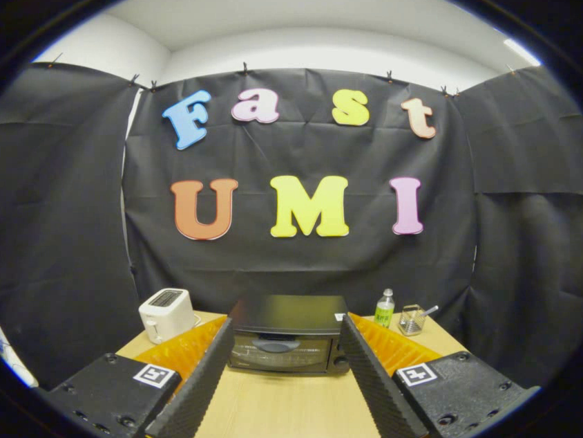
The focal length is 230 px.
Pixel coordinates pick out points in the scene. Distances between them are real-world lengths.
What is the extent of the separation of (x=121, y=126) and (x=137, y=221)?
24.80 inches

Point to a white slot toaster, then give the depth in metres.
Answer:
(166, 313), 0.514 metres

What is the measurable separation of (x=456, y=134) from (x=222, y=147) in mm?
1280

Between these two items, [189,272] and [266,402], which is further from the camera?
[189,272]

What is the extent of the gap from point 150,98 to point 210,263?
3.794 ft

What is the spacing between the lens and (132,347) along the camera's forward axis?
0.473 m

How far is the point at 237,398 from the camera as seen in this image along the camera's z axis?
34.4cm

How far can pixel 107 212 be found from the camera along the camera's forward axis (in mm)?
813

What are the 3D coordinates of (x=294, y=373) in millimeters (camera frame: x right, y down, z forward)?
(10, 455, 453)

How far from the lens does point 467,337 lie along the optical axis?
79.5 centimetres

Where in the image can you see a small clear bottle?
[385, 308]

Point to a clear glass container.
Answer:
(412, 319)

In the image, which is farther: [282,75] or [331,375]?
[282,75]

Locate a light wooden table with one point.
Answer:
(282,416)

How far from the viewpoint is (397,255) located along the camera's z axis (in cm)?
92.0

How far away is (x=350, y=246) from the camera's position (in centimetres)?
92.5

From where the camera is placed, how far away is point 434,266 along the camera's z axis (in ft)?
3.004

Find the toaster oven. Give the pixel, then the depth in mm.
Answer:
[286, 334], 419 mm

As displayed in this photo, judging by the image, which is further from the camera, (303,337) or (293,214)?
(293,214)

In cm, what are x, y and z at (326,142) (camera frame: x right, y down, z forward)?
(15.8, -40.0, 97.5)

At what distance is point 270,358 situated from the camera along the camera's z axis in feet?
1.461

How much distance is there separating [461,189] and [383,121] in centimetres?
57.2
